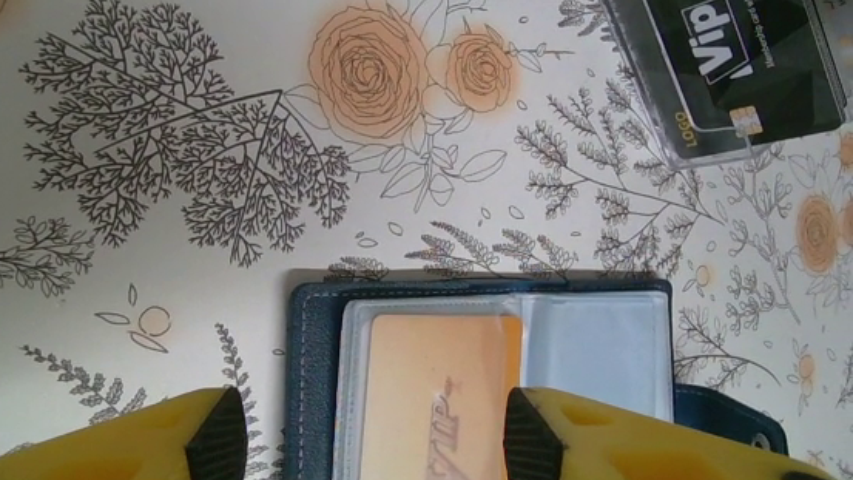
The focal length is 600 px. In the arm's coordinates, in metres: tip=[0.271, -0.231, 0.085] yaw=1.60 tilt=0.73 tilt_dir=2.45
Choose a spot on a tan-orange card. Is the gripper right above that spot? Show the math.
Tan-orange card: pixel (440, 419)
Spot straight below the gripper: (235, 347)
Gap right in the image: about 0.056 m
Gap up in the image: about -0.024 m
Image right, in the arm's axes = (cos(yaw), sin(yaw)) = (cos(1.60), sin(1.60)) = (-0.029, 1.000)
Image up, in the arm's axes = (-sin(yaw), cos(yaw)) = (-1.000, -0.029)
Move = gap right * image right + gap up * image up = 0.056 * (-0.029, 1.000) + (-0.024) * (-1.000, -0.029) = (0.022, 0.057) m
Target = tip + move = (0.271, -0.231) + (0.022, 0.057) = (0.293, -0.174) m
Distance to move = sqrt(0.022^2 + 0.057^2) = 0.061 m
Lined up (within 0.02 m)? 0.061 >= 0.02, so no
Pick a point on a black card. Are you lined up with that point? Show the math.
Black card: pixel (738, 19)
Spot straight below the gripper: (235, 347)
Gap right in the image: about 0.171 m
Gap up in the image: about 0.104 m
Image right, in the arm's axes = (cos(yaw), sin(yaw)) = (cos(1.60), sin(1.60)) = (-0.029, 1.000)
Image up, in the arm's axes = (-sin(yaw), cos(yaw)) = (-1.000, -0.029)
Move = gap right * image right + gap up * image up = 0.171 * (-0.029, 1.000) + 0.104 * (-1.000, -0.029) = (-0.109, 0.168) m
Target = tip + move = (0.271, -0.231) + (-0.109, 0.168) = (0.162, -0.063) m
Distance to move = sqrt((-0.109)^2 + 0.168^2) = 0.200 m
Lined up (within 0.02 m)? 0.200 >= 0.02, so no
